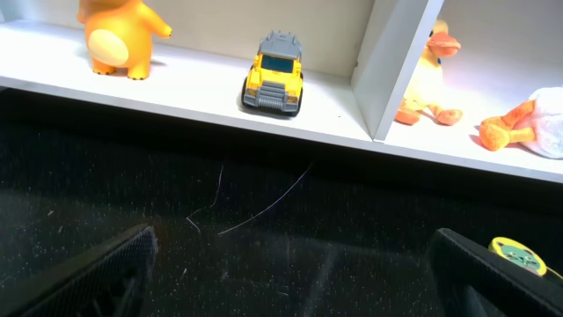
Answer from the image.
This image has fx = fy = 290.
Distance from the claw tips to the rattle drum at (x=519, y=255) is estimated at three hundred fifty-four millimetres.
